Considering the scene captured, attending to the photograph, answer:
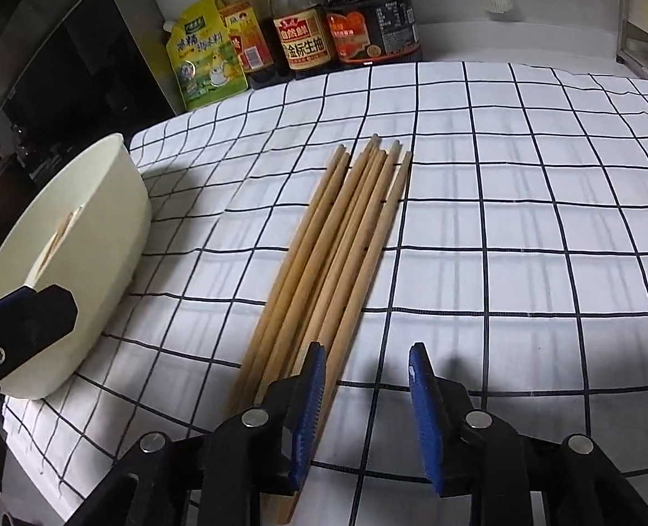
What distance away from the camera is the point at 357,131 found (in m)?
0.274

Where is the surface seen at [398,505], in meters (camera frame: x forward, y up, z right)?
(0.106, -0.095, 0.026)

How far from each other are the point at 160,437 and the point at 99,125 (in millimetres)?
676

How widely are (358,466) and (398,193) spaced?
0.525 ft

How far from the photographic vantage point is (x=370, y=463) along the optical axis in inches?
4.74

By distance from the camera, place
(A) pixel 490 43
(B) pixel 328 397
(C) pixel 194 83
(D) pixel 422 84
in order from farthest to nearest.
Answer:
(C) pixel 194 83 > (A) pixel 490 43 > (D) pixel 422 84 > (B) pixel 328 397

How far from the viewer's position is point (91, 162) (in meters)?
0.328

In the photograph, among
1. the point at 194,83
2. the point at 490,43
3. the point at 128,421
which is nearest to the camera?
the point at 128,421

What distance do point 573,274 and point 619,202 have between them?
0.073 metres

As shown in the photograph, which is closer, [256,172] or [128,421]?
[128,421]

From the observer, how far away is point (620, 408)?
92 millimetres

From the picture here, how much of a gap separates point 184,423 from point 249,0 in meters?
0.445

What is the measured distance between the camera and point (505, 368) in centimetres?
12.6

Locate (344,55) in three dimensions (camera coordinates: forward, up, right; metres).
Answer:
(0.337, 0.238, 0.017)

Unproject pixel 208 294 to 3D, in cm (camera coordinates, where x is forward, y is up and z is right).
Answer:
(21.0, -1.9, -7.5)

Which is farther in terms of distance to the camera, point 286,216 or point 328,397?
point 286,216

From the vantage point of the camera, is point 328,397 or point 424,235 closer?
point 328,397

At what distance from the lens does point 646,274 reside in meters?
0.119

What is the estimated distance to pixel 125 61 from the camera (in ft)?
1.306

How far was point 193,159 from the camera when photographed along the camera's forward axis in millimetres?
351

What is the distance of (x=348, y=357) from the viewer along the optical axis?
0.504 ft

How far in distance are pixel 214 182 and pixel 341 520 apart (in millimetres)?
279

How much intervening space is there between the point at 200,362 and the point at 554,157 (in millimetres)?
266
